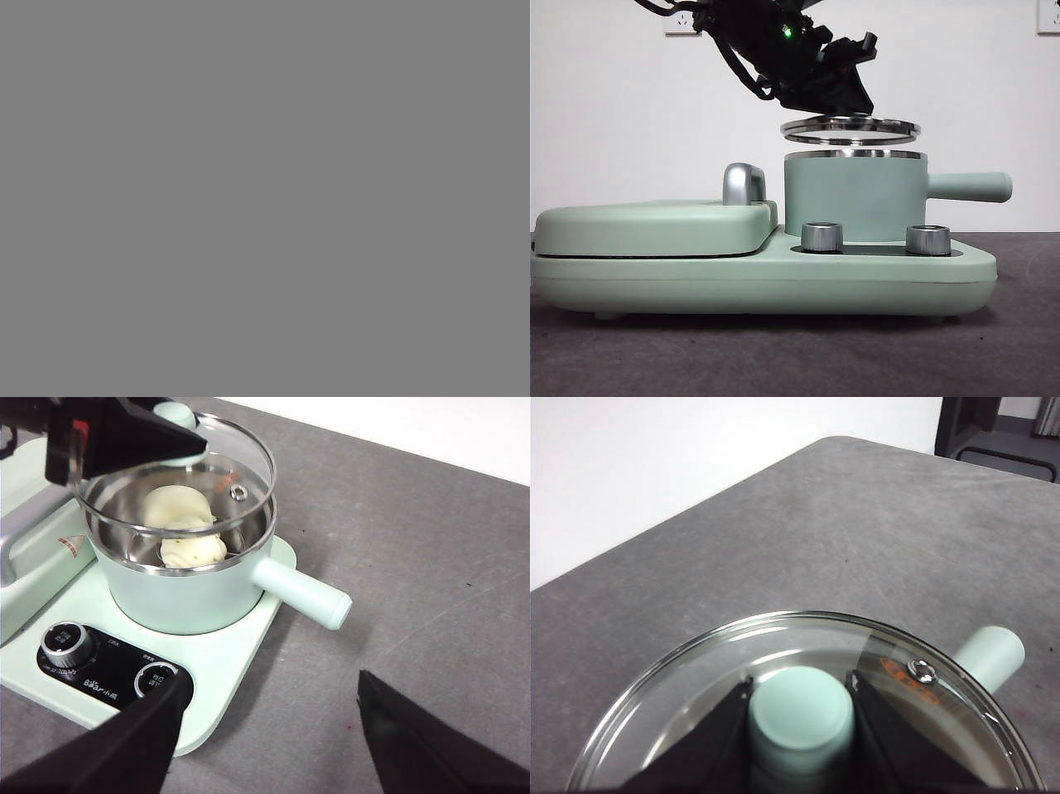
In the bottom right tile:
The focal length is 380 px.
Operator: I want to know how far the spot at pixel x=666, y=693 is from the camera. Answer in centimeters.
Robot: 15.5 centimeters
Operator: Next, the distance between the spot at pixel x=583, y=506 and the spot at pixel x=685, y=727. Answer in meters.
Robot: 0.504 meters
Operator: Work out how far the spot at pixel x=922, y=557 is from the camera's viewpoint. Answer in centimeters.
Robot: 49.8 centimeters
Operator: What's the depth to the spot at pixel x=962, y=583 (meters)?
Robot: 0.456 meters
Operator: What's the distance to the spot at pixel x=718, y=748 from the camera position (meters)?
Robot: 0.085 meters
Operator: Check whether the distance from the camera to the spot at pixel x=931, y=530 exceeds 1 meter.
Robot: nope
